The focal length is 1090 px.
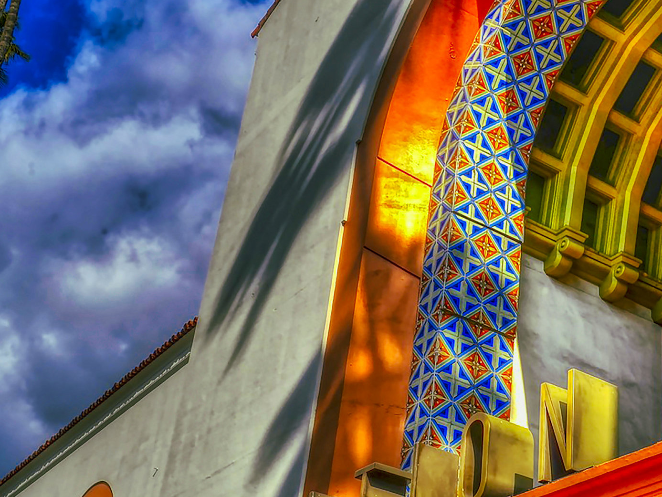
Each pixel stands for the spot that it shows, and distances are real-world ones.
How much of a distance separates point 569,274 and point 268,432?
9.37 ft

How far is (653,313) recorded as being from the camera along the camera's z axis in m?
9.62

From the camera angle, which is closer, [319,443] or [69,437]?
[319,443]

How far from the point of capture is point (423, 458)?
215 inches

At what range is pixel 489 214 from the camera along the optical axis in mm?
8649

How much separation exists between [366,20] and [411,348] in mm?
3532

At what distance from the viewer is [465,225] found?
337 inches

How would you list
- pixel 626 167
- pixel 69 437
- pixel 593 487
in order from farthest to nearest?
pixel 69 437, pixel 626 167, pixel 593 487

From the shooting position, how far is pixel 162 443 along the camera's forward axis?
12.3m

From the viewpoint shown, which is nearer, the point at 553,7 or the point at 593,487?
the point at 593,487

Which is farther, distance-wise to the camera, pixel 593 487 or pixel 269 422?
pixel 269 422

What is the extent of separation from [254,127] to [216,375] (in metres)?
3.05

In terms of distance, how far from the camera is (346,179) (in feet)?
30.4

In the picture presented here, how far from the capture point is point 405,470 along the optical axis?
6.37m

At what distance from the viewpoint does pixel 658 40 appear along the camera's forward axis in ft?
31.1

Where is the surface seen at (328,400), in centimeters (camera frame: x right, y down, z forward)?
(-2, 112, 811)

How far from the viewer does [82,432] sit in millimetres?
14959

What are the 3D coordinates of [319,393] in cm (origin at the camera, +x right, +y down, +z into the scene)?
(-8, 109, 828)

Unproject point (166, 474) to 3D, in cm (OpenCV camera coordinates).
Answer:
(-151, 210, 1031)

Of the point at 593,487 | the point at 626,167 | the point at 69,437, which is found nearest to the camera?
the point at 593,487

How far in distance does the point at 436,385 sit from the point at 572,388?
340cm

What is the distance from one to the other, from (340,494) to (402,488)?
5.40ft

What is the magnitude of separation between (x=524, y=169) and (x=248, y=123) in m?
4.28
